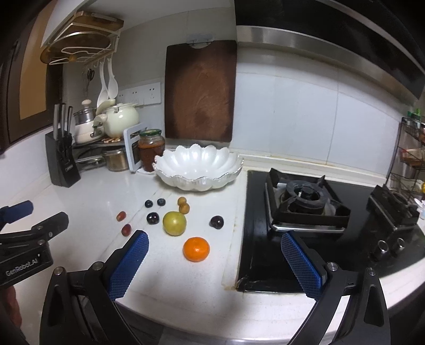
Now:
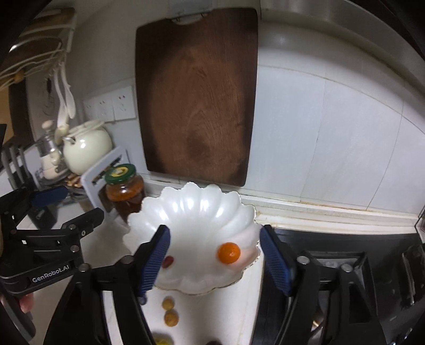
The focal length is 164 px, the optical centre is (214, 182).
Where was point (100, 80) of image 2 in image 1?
[134, 77]
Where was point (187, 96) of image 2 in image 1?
[197, 89]
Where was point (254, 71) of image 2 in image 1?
[233, 75]
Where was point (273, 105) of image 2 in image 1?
[245, 93]
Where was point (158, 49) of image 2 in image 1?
[181, 61]
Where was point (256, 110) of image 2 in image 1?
[235, 97]
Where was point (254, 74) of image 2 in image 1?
[233, 76]
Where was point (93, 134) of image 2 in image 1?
[129, 109]
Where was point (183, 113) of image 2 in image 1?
[194, 98]
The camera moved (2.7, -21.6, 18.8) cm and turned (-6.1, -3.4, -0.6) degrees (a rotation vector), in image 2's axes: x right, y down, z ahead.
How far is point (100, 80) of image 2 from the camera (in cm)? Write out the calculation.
In image 1: (134, 77)
Lens distortion: too large to triangulate
Estimated depth ≈ 32.6 cm
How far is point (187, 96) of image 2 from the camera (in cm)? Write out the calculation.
In image 1: (197, 89)
Lens distortion: too large to triangulate
Estimated depth ≈ 29.3 cm
